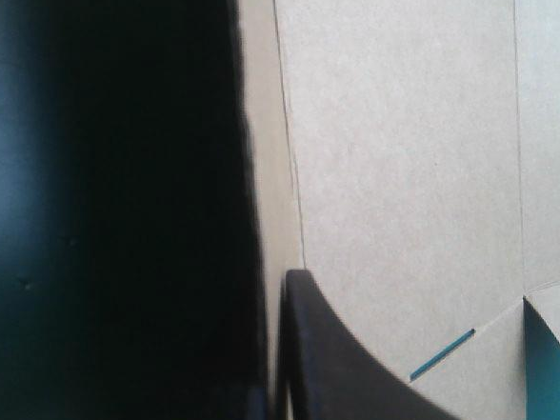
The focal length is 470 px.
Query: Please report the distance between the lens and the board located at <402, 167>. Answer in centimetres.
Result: 20.4 centimetres
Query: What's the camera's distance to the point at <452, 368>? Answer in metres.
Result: 0.244 metres
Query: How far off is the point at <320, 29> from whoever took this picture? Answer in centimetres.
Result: 16.7 centimetres
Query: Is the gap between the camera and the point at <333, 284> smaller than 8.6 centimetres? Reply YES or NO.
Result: NO
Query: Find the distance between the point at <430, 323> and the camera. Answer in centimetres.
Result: 22.8 centimetres
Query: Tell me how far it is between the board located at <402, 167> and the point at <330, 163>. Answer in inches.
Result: 1.7 inches
